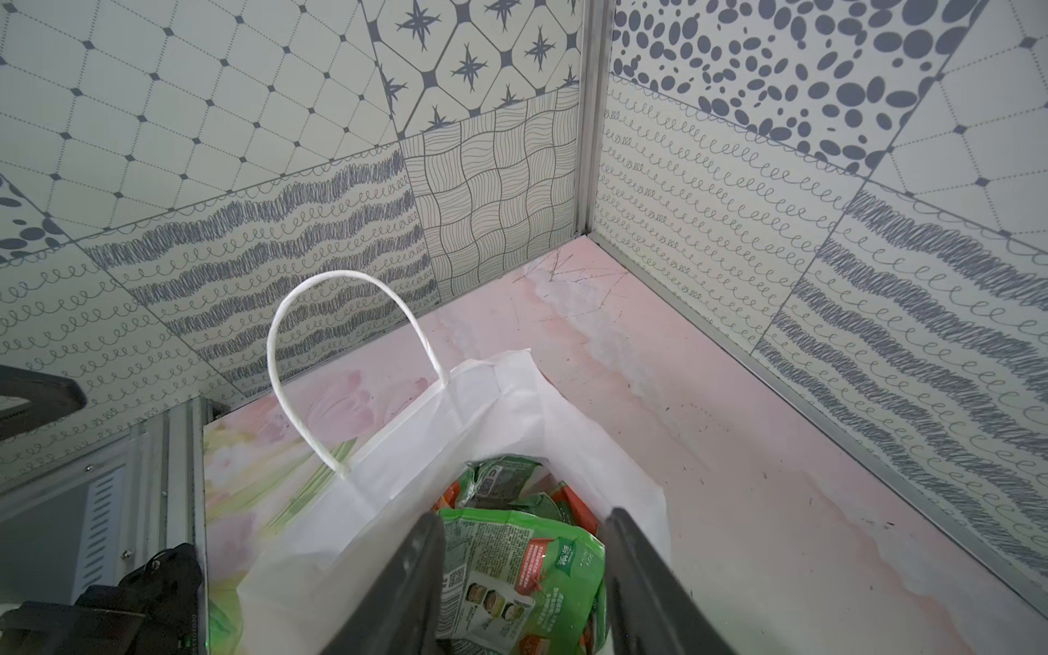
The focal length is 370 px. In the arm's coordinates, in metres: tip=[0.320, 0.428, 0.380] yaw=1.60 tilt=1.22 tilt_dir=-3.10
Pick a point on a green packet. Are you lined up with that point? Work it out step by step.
Green packet: pixel (527, 573)
Going straight down, the gripper lands at: (526, 642)
Error right in the picture ≈ 0.000 m
Error up in the picture ≈ 0.039 m
Picture right, in the arm's axes = (cos(yaw), sin(yaw)) = (cos(1.60), sin(1.60)) = (-0.029, 1.000)
Picture up, in the arm's axes = (-sin(yaw), cos(yaw)) = (-1.000, -0.029)
Move = error right * picture right + error up * picture up = 0.000 * (-0.029, 1.000) + 0.039 * (-1.000, -0.029) = (-0.039, -0.001) m
Target = tip + move = (0.320, 0.428) + (-0.039, -0.001) = (0.281, 0.427) m
Length of the move = sqrt((-0.039)^2 + (-0.001)^2) = 0.039 m
Lined up (within 0.02 m)? 0.039 >= 0.02, so no
